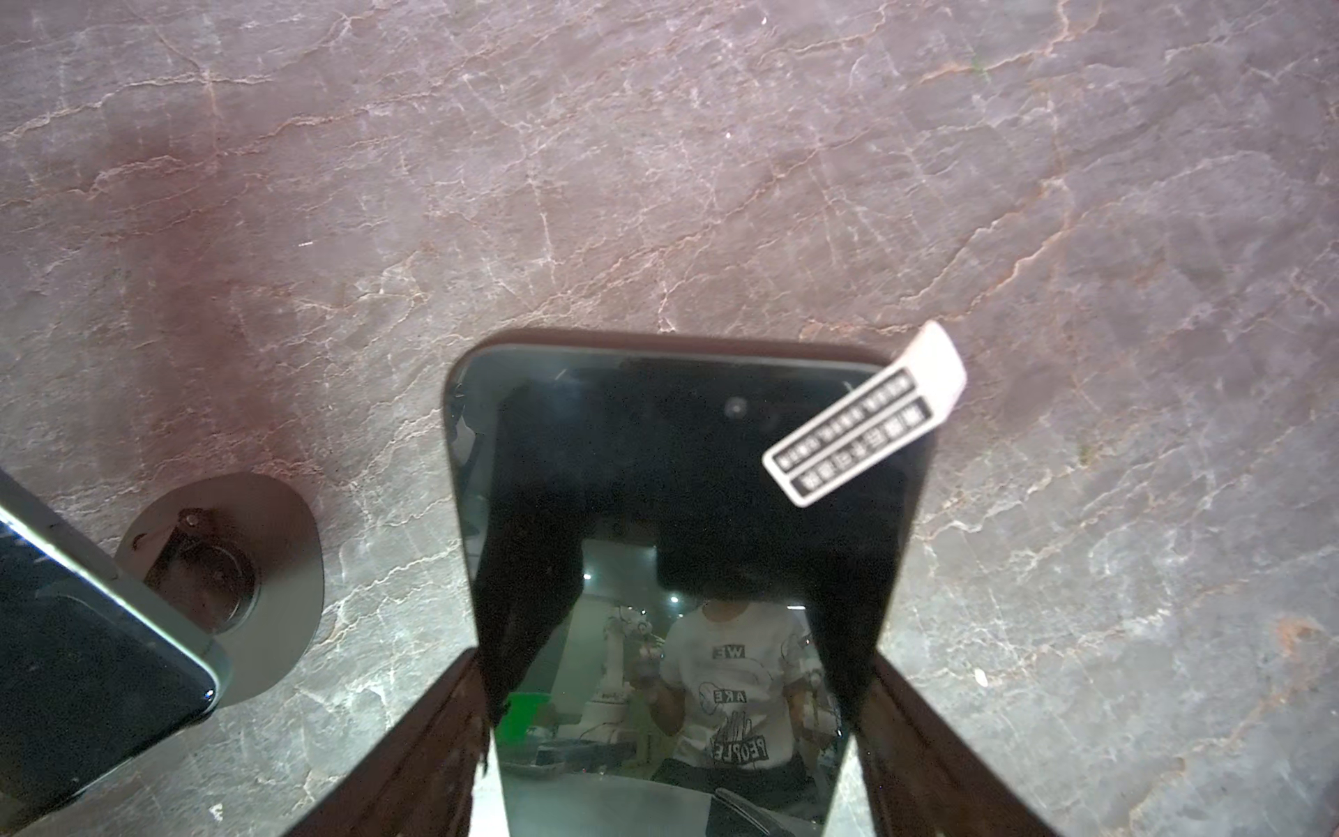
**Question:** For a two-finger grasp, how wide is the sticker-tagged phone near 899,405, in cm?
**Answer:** 1.1cm

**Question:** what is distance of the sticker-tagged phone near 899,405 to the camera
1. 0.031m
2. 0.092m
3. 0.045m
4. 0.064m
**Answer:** 4

